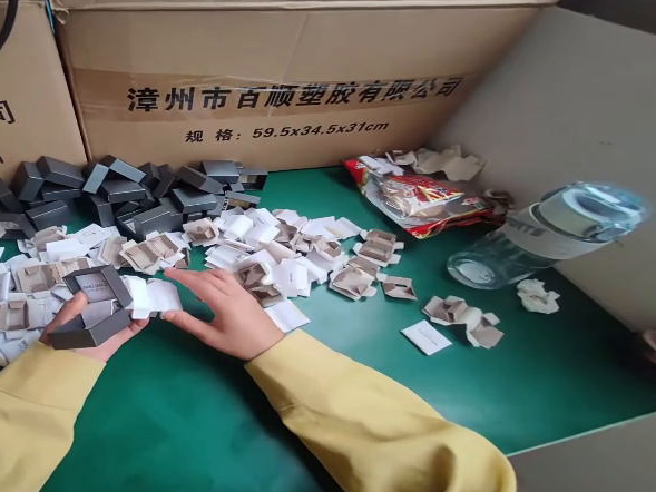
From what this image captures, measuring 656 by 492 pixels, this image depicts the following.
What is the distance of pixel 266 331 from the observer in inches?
13.31

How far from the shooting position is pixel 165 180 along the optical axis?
457 millimetres

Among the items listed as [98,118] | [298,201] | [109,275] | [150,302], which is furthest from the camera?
[298,201]

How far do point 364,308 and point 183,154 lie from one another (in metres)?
0.37

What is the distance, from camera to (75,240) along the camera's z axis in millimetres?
372

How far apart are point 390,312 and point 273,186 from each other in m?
0.37

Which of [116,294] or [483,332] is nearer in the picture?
[116,294]

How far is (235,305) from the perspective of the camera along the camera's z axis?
1.068 feet

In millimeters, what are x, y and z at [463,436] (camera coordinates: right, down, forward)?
(98, 201, 353)

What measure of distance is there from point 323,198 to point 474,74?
0.30 m

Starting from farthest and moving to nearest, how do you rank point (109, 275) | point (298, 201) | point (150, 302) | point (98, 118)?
1. point (298, 201)
2. point (98, 118)
3. point (150, 302)
4. point (109, 275)

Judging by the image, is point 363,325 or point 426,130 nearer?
point 363,325

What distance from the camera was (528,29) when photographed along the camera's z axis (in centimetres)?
56.7

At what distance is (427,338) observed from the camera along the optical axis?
1.586 feet

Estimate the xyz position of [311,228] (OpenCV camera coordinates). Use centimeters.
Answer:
(-2.5, -3.5, 54.7)

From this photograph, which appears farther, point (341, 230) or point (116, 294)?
point (341, 230)

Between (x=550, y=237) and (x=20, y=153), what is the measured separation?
606mm

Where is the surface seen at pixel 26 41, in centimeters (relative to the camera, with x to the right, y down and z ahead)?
(-26.0, -24.9, 24.3)

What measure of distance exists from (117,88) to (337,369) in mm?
449

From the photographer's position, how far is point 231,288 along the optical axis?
33.7 cm

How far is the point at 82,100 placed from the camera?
34.0 cm

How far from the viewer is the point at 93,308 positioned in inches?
10.43

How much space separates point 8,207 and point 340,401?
1.510ft
